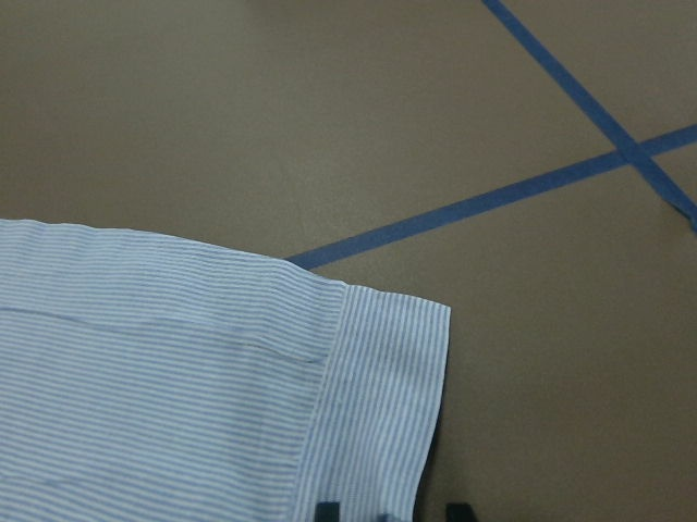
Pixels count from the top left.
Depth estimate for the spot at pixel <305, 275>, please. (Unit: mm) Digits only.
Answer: 222
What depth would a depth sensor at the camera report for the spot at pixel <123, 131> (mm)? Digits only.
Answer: 302
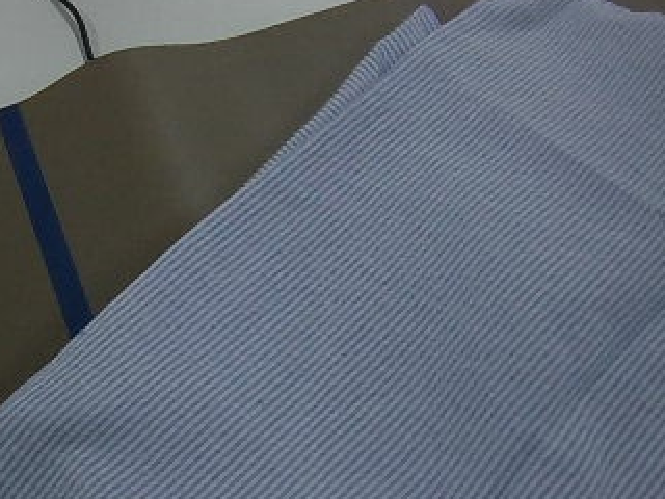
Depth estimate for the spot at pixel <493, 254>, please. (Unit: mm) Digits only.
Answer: 357
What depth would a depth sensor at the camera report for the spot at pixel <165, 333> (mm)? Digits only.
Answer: 316
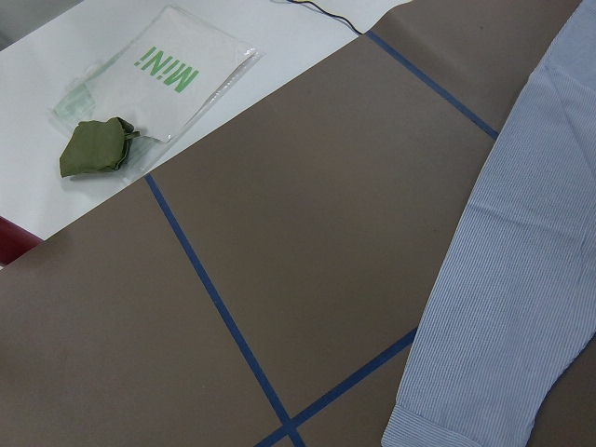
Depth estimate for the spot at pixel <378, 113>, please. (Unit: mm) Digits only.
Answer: 596
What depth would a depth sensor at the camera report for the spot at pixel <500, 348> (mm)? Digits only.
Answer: 435
